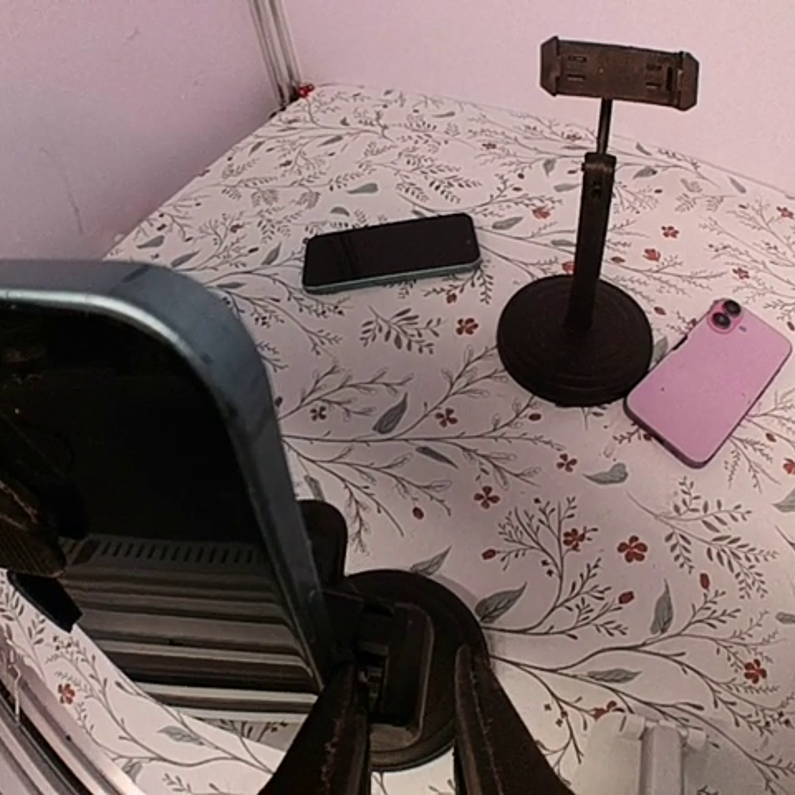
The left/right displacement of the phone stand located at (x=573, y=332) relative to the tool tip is 11.8 cm right.
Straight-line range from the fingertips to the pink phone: 31.6 cm.
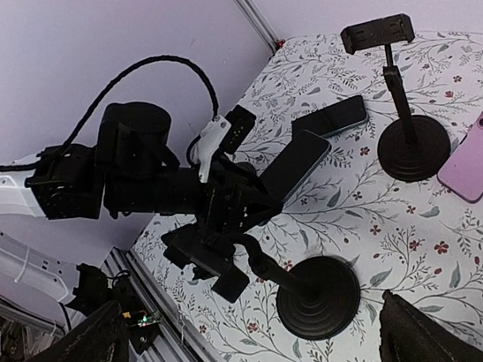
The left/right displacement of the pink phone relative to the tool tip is 29.1 cm right.
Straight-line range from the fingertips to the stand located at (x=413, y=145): 37.6 cm.
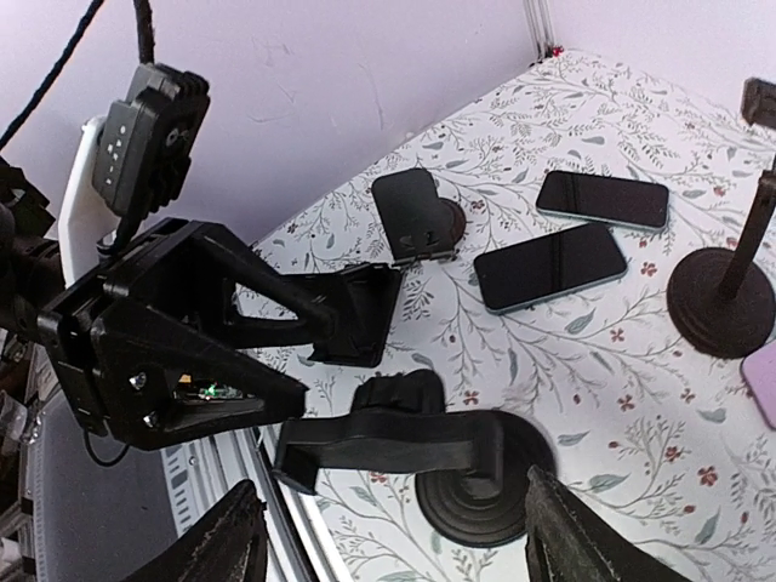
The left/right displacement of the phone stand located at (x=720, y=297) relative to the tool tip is 28.7 cm right.
